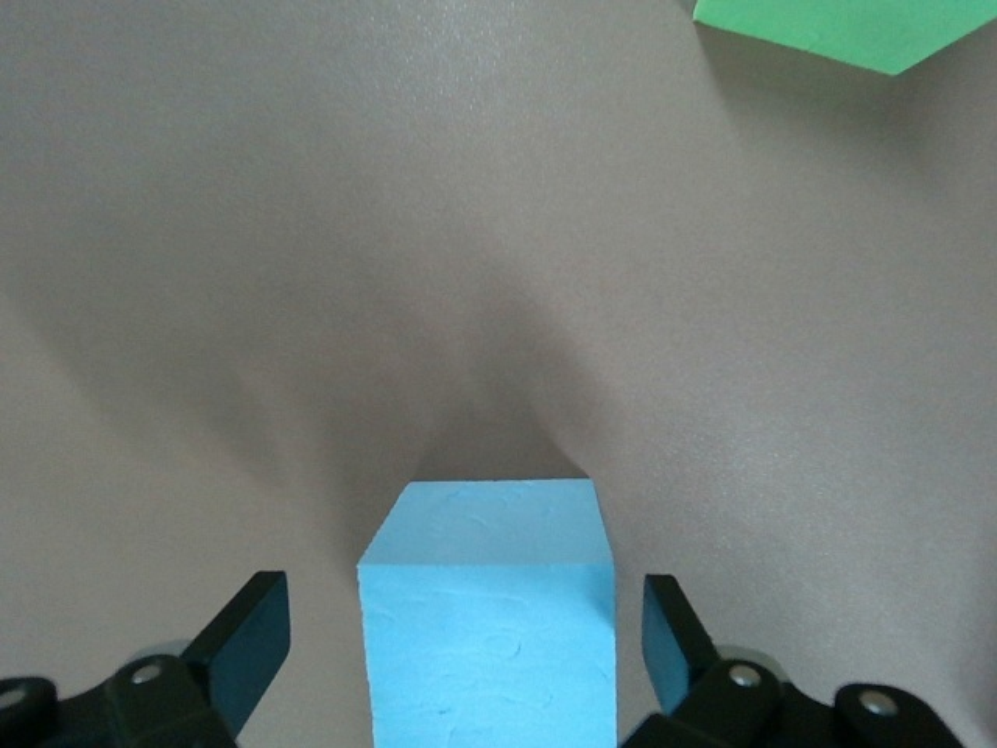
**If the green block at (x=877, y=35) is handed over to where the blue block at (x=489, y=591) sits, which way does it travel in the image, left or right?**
Left

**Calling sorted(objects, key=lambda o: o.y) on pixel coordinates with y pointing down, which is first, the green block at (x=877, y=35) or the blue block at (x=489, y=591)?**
The green block

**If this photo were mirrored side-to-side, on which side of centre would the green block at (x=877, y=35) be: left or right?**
Left

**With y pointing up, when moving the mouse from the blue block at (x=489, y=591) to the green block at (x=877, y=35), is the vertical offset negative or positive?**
Positive

